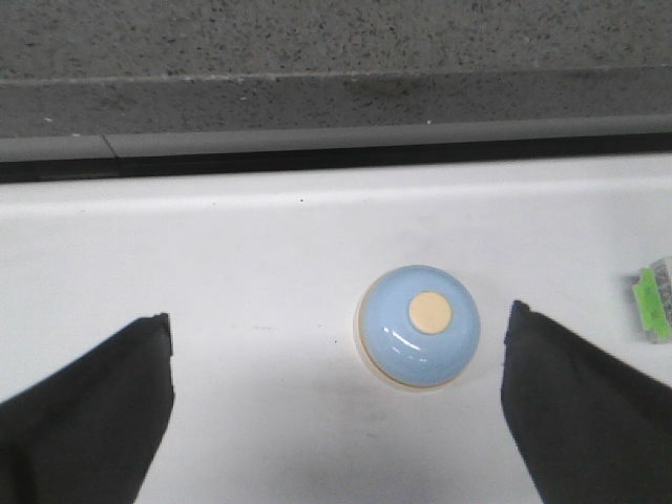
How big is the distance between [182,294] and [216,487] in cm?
9.6

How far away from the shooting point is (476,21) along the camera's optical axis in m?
0.23

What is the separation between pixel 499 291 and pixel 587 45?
0.13 meters

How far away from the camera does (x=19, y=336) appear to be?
0.27m

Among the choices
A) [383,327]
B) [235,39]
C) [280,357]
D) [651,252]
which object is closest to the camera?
[235,39]

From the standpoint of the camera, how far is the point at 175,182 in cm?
30.3

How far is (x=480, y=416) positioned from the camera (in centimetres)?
26.3

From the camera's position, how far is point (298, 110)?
0.24 meters

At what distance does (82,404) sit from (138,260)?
0.728 ft

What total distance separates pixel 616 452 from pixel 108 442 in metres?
0.07

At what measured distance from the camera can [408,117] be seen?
25.0cm

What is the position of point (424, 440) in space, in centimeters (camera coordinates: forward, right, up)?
(25.7, 4.4, -10.5)

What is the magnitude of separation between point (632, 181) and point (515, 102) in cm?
12.3

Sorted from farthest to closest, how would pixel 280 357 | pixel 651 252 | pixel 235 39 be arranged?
pixel 651 252 > pixel 280 357 > pixel 235 39

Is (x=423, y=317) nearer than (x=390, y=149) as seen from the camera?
Yes

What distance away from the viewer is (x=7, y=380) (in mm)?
258

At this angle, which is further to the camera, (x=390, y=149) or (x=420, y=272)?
(x=390, y=149)

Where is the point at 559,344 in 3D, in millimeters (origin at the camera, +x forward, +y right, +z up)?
(91, 39, -20)

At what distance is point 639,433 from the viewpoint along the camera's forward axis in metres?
0.07

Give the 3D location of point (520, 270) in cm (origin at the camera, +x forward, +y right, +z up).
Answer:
(29.3, 10.4, -2.4)

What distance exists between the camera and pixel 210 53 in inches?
8.70

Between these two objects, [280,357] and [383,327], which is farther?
[280,357]

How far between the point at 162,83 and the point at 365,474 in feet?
0.66
